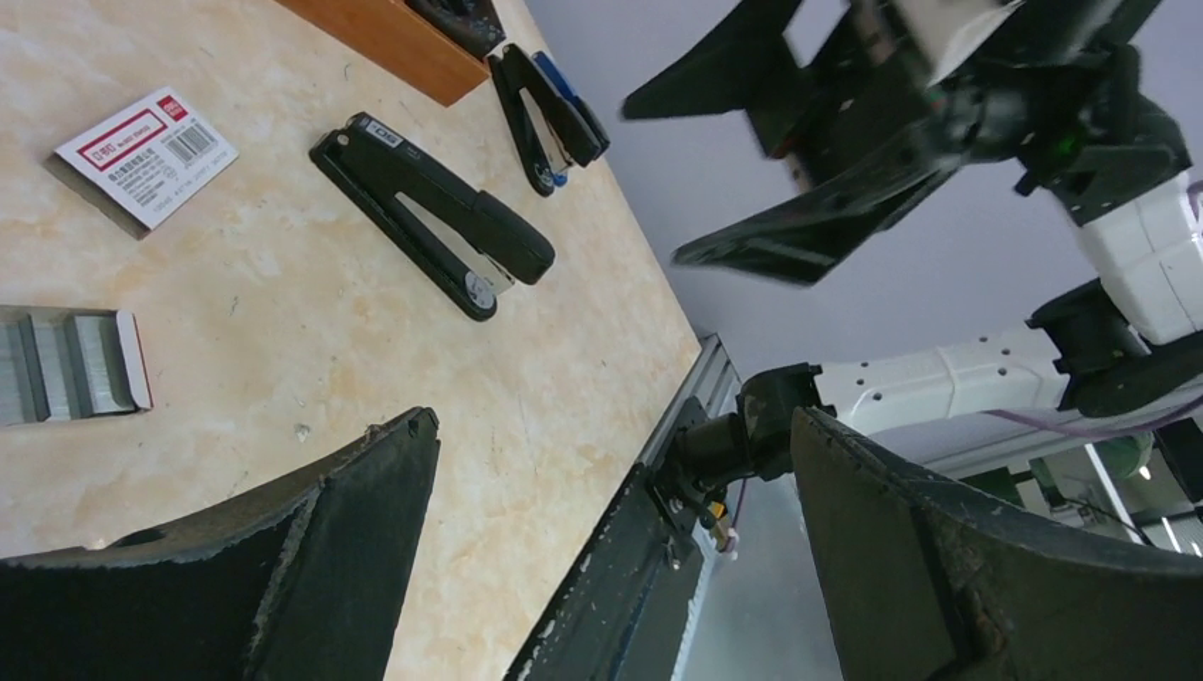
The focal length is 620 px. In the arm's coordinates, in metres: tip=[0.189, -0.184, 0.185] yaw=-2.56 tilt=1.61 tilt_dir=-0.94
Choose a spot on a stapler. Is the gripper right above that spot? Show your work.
Stapler: at (478, 248)
Where the gripper would land: (232, 592)
Error right in the picture ~ 0.043 m
Error up in the picture ~ 0.222 m
Picture right, in the arm's axes = (cos(yaw), sin(yaw)) = (cos(-2.56), sin(-2.56)) = (-0.836, -0.549)
Picture up, in the arm's axes = (-sin(yaw), cos(yaw)) = (0.549, -0.836)
Move = error right * picture right + error up * picture up = 0.043 * (-0.836, -0.549) + 0.222 * (0.549, -0.836) = (0.086, -0.209) m
New position = tip + move = (0.189, -0.184) + (0.086, -0.209) = (0.275, -0.393) m
Length of the move = sqrt(0.086**2 + (-0.209)**2) = 0.226 m
Lined up (within 0.02 m)? 0.226 >= 0.02, so no
